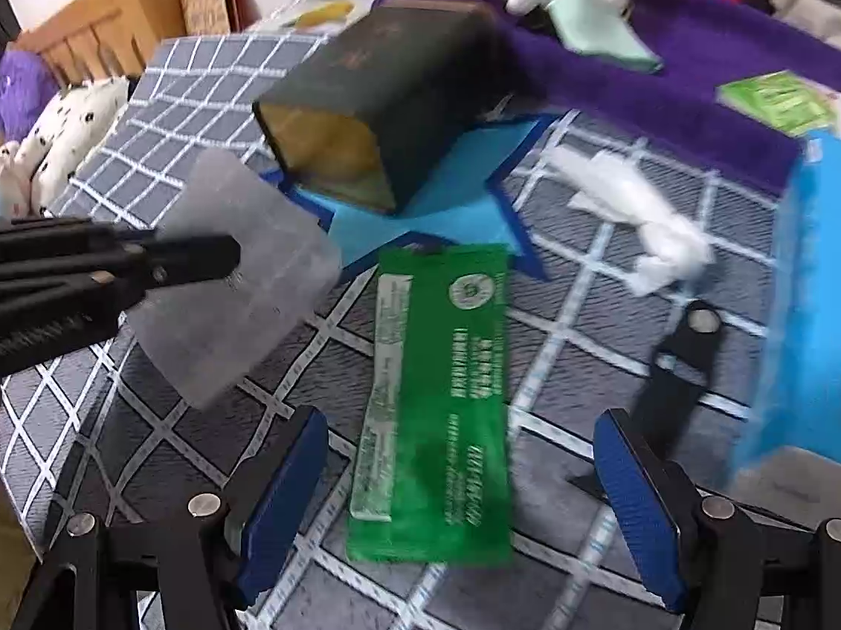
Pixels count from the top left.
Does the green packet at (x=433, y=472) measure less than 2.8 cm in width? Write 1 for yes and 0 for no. 0
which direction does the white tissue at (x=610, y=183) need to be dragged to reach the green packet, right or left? left
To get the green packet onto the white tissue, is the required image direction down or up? up
